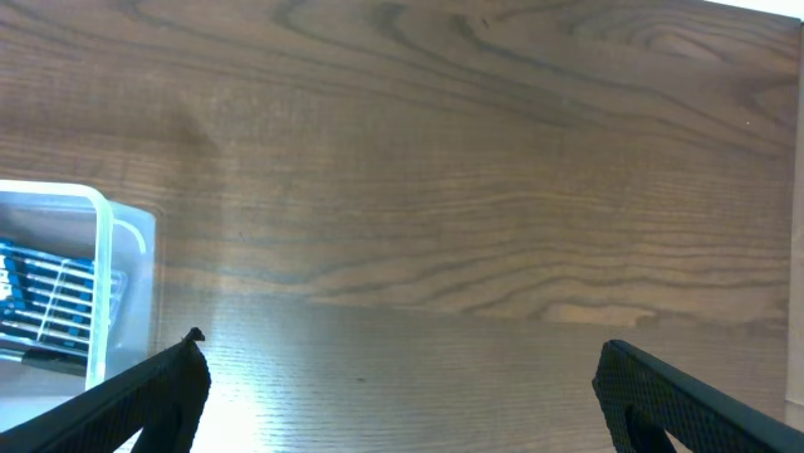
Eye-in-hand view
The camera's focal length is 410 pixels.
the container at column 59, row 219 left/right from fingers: Left: 11.3 in.
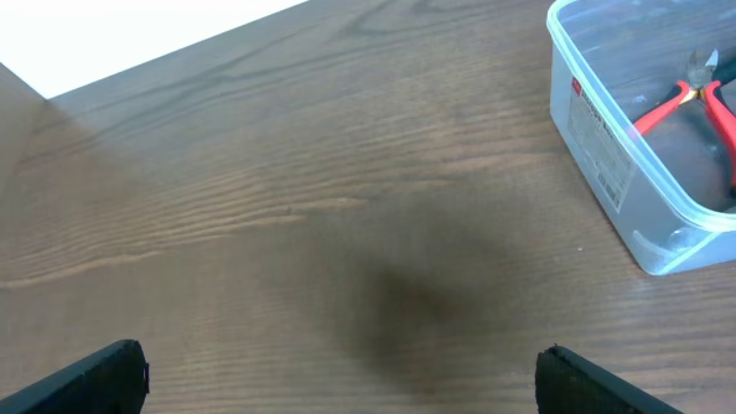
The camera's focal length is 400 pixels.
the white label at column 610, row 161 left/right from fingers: Right: 6.5 in.
